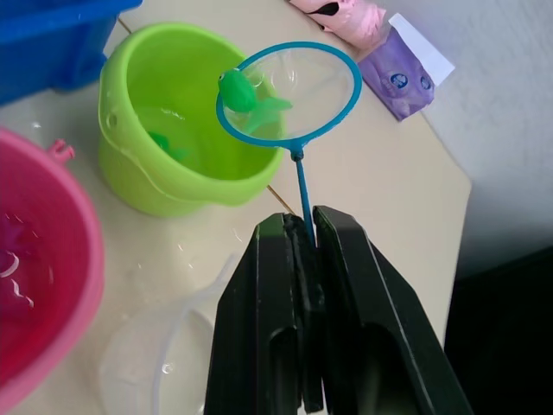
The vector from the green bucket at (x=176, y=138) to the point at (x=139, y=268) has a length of 4.0 inches.
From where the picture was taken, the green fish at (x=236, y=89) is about 6.8 inches away.
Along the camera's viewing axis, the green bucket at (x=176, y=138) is 10.4 inches out.
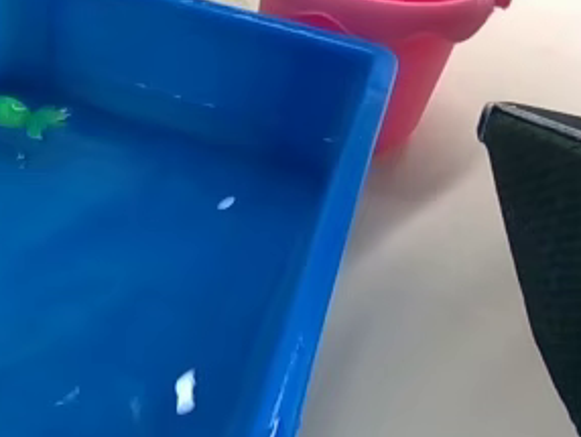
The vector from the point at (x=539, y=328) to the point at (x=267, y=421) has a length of 3.6 inches.
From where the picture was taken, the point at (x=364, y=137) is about 10.5 inches away.
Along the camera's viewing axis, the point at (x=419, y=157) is 15.7 inches out.
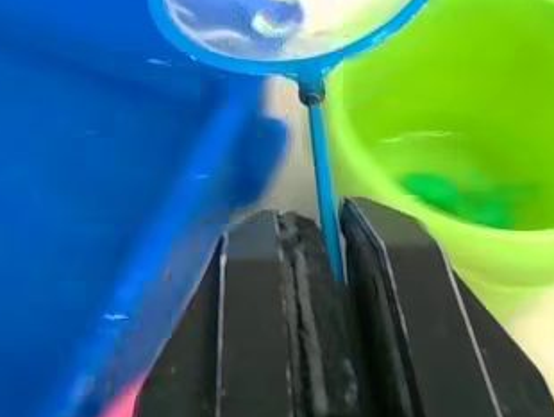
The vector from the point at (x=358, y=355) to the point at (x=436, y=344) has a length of 0.4 inches.
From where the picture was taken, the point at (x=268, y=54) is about 6.3 inches away.
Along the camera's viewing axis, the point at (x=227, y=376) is 2.4 inches out.
